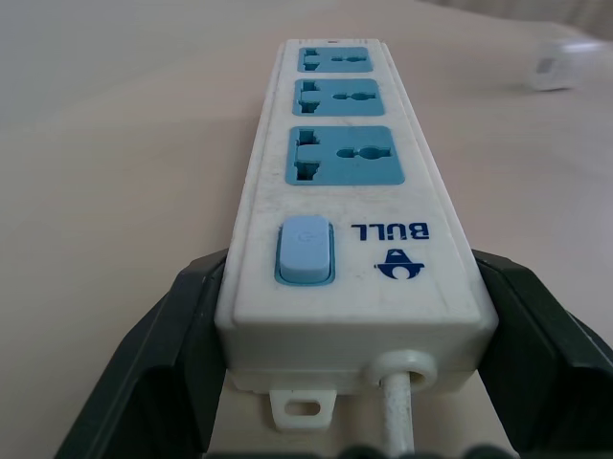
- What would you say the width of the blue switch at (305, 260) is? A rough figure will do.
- To fit around the blue switch at (305, 260), the fingers should spread 11 millimeters.
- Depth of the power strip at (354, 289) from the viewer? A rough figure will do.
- The power strip at (354, 289) lies at roughly 76 millimeters from the camera.
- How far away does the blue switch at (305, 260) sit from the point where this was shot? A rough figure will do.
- The distance from the camera to the blue switch at (305, 260) is 79 millimeters.
